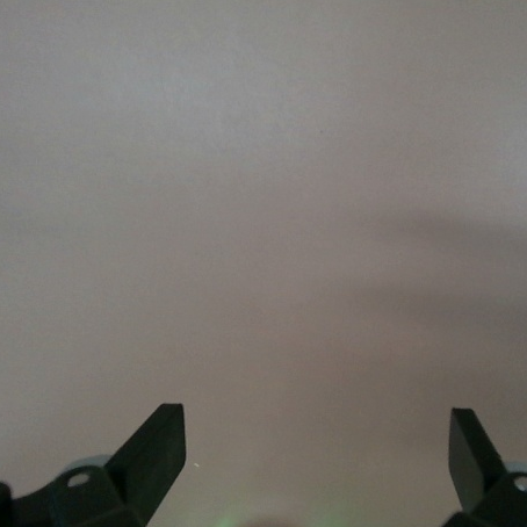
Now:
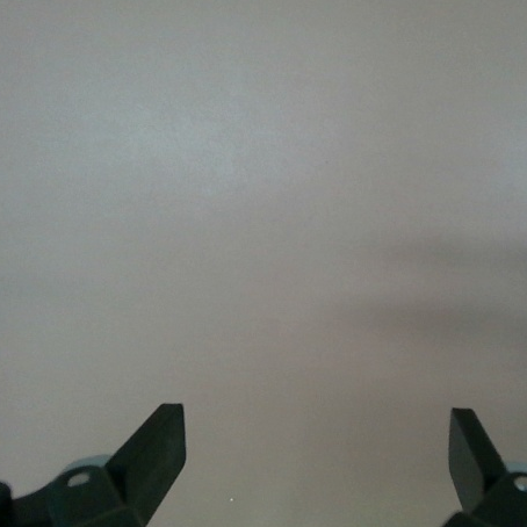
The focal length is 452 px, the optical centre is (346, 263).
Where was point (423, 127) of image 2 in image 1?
[426, 103]
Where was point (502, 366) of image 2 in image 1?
[480, 358]
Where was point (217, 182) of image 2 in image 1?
[204, 141]
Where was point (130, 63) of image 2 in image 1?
[118, 1]
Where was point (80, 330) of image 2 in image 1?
[50, 283]
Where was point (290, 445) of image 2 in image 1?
[259, 418]
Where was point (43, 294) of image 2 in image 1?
[12, 242]
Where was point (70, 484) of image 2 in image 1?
on the gripper
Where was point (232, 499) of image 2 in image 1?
[196, 466]
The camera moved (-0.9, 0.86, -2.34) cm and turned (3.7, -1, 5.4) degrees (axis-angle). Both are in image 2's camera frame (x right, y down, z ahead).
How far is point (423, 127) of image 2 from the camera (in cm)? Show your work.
Match in image 1: (426, 103)
Lens distortion: small
Without the rotation = (426, 103) rotated by (-3.7, 1, -5.4) degrees = (419, 128)
Parallax in x = 419 − 423 = -4 px, too small to triangulate
Estimated depth ≈ 58.9 cm
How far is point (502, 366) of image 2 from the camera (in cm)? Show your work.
Match in image 1: (480, 358)
Lens distortion: small
Without the rotation = (480, 358) rotated by (-3.7, 1, -5.4) degrees = (501, 376)
Parallax in y = 376 − 366 = 10 px
Pixels from centre = 376 − 263 = 113 px
Depth = (focal length × move down − pixels from centre × move ahead) ÷ parallax = (452 × 0.86 − 113 × (-2.34)) ÷ 10 = (388.72 − (-264.42)) ÷ 10 = 653.14 ÷ 10 = 65.3 cm
